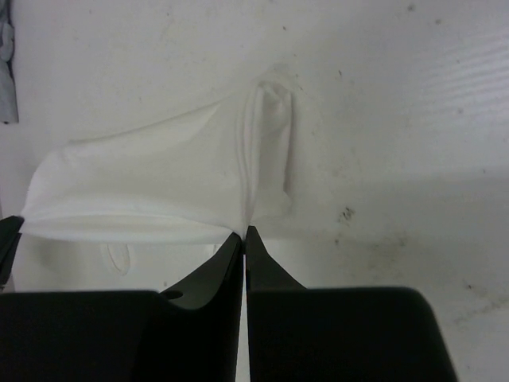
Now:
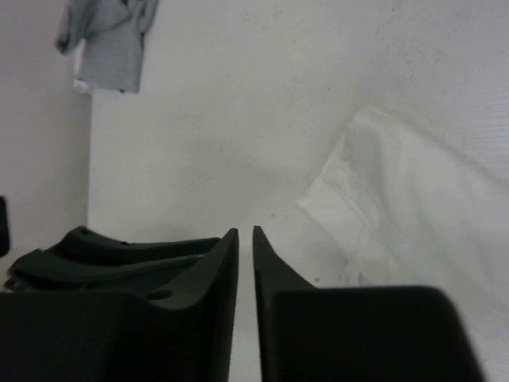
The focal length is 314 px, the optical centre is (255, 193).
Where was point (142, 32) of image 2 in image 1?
[7, 61]
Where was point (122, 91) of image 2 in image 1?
[6, 123]
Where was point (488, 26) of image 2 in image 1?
[228, 22]
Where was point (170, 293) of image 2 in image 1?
on the gripper
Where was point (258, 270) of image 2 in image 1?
on the gripper
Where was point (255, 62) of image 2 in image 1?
[89, 80]
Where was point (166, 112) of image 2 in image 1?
[41, 139]
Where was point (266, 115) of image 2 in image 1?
[104, 132]
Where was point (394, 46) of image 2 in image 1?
[173, 50]
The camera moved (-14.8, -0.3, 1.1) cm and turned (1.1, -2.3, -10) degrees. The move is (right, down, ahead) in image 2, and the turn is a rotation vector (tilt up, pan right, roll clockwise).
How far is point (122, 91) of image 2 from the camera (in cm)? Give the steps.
In image 1: (6, 123)
Lens distortion: small
With the camera's turn undone = (6, 123) rotated by (-1.1, 2.3, 10) degrees = (42, 92)
Shift in x = 42 - 122 = -80 px
Pixels from centre = 42 - 255 = -213 px
Depth = (focal length * move right - pixels from centre * move ahead) / shift = (314 * (-14.8) - (-213) * 1.1) / (-80) = (-4647.2 - (-234.3)) / (-80) = -4412.9 / (-80) = 55.2 cm
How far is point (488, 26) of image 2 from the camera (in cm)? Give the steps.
In image 1: (228, 22)
Lens distortion: small
With the camera's turn undone = (228, 22) rotated by (-1.1, 2.3, 10) degrees = (270, 29)
Shift in x = 270 - 488 = -218 px
Pixels from centre = 270 - 255 = 15 px
Depth = (focal length * move right - pixels from centre * move ahead) / shift = (314 * (-14.8) - 15 * 1.1) / (-218) = (-4647.2 - 16.5) / (-218) = -4663.7 / (-218) = 21.4 cm
